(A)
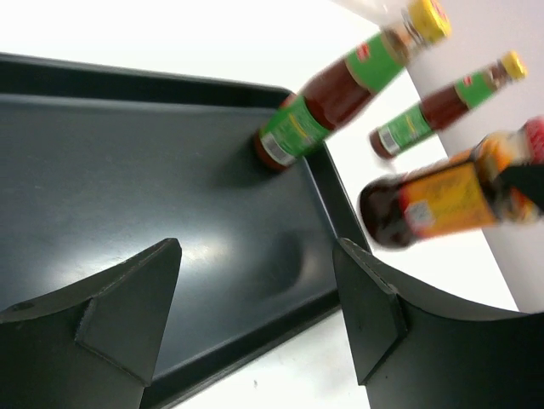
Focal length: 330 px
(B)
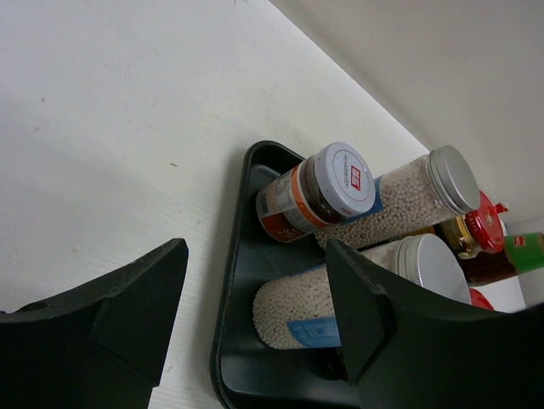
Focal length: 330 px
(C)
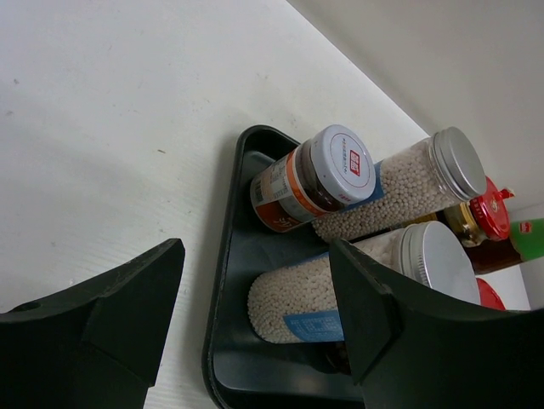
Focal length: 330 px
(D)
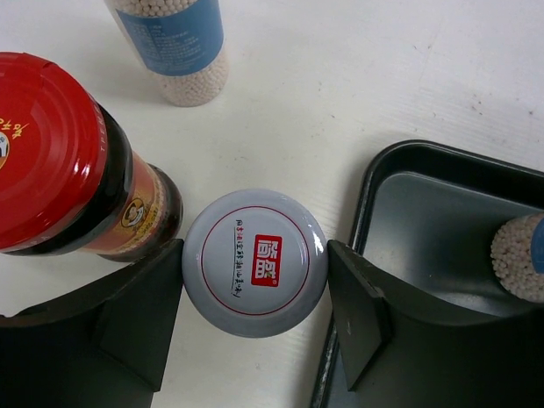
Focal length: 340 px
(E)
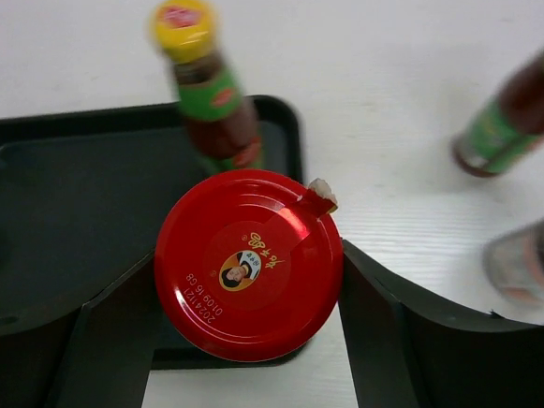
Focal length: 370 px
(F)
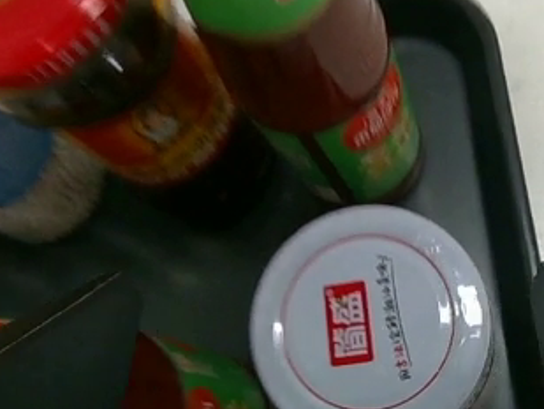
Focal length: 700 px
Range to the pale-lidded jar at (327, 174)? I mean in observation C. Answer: Roughly 231 mm.
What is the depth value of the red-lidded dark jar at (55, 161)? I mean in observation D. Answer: It's roughly 104 mm from the lens.
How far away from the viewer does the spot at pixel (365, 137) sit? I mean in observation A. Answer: Around 487 mm.
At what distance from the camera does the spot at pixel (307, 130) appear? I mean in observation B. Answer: About 419 mm from the camera.
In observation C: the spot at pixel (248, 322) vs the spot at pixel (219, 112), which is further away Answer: The spot at pixel (219, 112) is further away.
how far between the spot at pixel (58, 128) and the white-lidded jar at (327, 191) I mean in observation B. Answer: ~197 mm
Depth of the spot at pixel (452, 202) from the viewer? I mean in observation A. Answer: Somewhere near 235 mm.
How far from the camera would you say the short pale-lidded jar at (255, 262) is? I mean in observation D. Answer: Close to 134 mm.
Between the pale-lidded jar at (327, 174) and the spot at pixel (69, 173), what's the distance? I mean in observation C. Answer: Approximately 172 mm.
